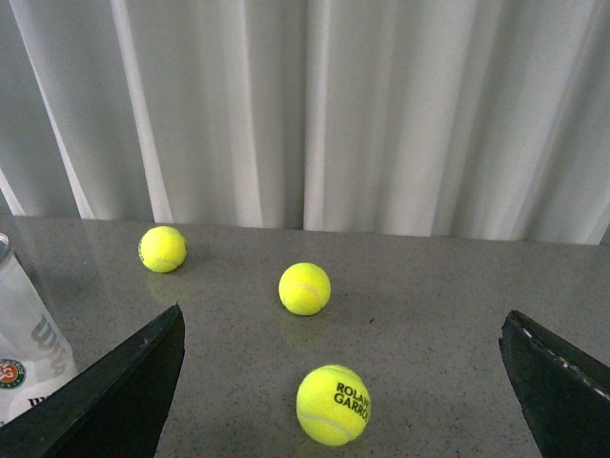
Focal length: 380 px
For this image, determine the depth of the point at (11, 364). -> 28.2 cm
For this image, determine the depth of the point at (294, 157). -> 65.7 cm
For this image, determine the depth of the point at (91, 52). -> 57.9 cm
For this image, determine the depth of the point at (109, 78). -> 60.1 cm
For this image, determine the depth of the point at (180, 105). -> 60.4 cm
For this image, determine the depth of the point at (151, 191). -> 67.7 cm
